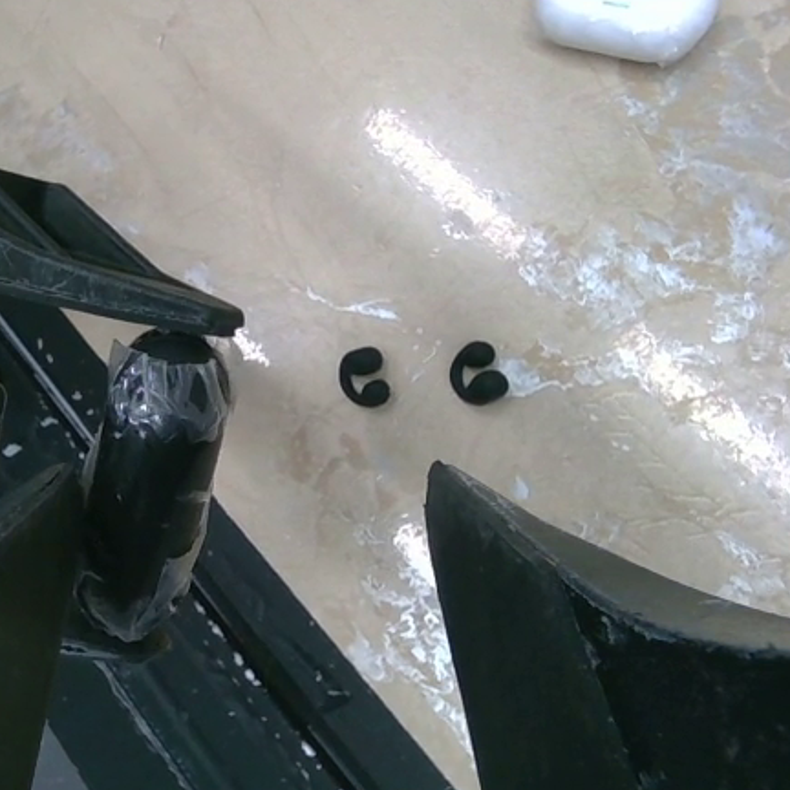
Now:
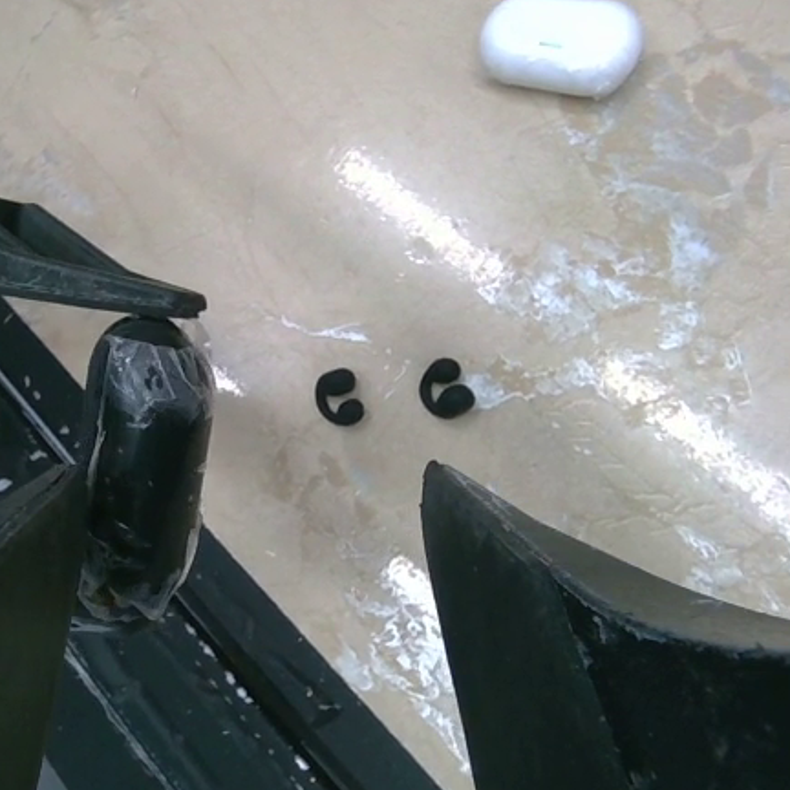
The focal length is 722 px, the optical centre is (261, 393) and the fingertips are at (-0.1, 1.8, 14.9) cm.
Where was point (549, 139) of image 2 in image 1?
[605, 109]
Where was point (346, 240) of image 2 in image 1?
[379, 210]
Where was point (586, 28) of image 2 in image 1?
out of view
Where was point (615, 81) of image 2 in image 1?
[684, 47]
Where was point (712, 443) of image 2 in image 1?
[762, 446]
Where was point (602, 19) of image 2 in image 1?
out of view
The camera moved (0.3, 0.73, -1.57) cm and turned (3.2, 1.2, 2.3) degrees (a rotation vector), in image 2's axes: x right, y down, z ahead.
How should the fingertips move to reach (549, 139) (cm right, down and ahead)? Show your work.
Same point in image 1: (605, 109)
Lens distortion: small, but there's too little parallax to triangulate reliably
Depth by eye ≈ 32.1 cm
Right of the camera = (x − centre x) × depth ÷ focal length = (549 − 261) × 32.1 ÷ 722 = 12.8 cm
Down from the camera = (y − centre y) × depth ÷ focal length = (139 − 393) × 32.1 ÷ 722 = -11.3 cm
Offset = (right, down, depth) − fingertips = (12.8, -11.3, 32.1) − (-0.1, 1.8, 14.9) = (12.9, -13.1, 17.2) cm
If I closed now, would that point be between the fingertips? no
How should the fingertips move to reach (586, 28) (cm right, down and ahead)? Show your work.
Same point in image 1: out of view, so can't triangulate
Depth by eye ≈ 29.7 cm
Right of the camera ≈ 13.5 cm
Down from the camera ≈ -15.2 cm
Offset = (right, down, depth) − fingertips = (13.5, -15.2, 29.7) − (-0.1, 1.8, 14.9) = (13.6, -17.0, 14.8) cm
If I closed now, would that point be between the fingertips? no
